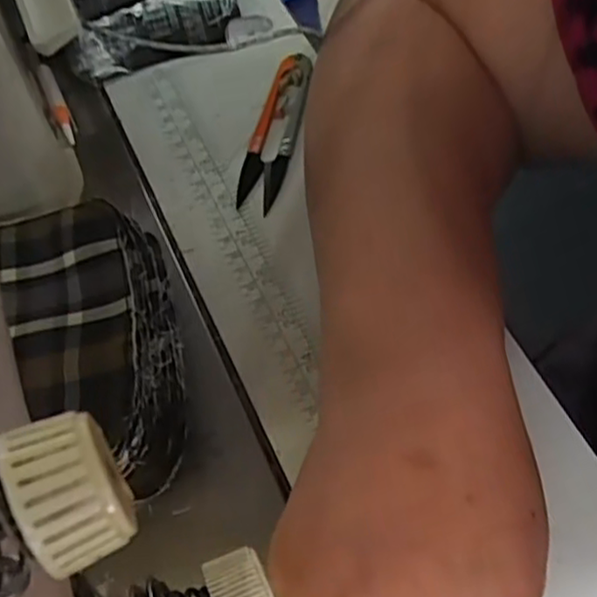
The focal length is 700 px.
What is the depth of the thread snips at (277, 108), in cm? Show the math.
Edge pixels: (290, 55), (238, 210)
True size ≈ 8.6 cm
Size in the image = √((290 − 238)² + (210 − 55)²) = 163 px
Distance from the camera = focal length × true size / size in the image = 700 × 8.6 / 163 = 36.9 cm
